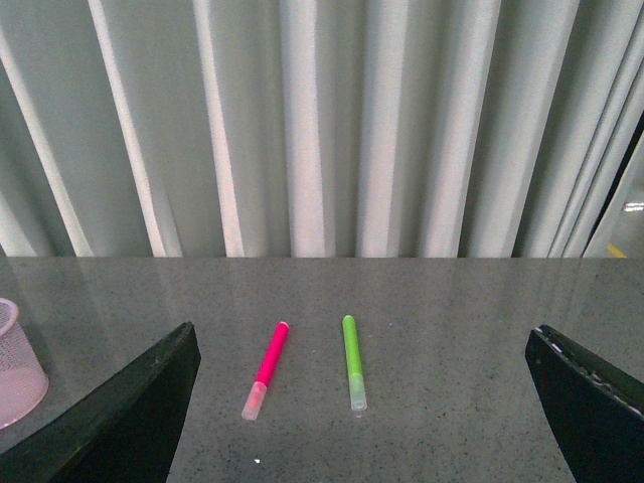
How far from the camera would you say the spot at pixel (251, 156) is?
612 millimetres or so.
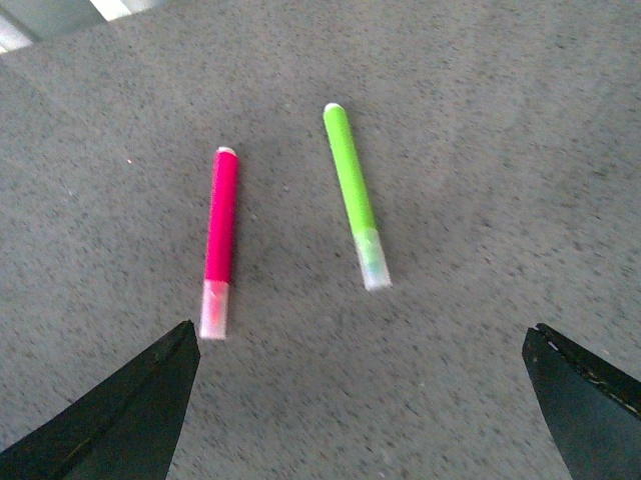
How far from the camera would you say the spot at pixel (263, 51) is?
327 millimetres or so.
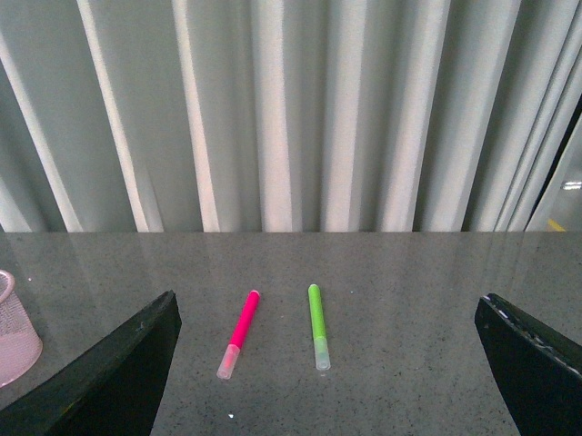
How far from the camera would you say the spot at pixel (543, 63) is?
505 millimetres or so.
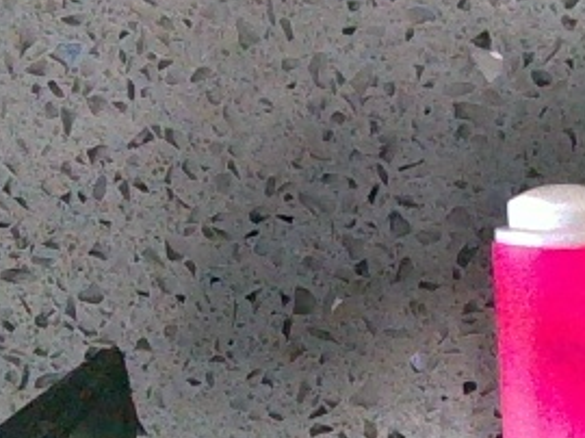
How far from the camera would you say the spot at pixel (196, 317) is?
117 millimetres or so.
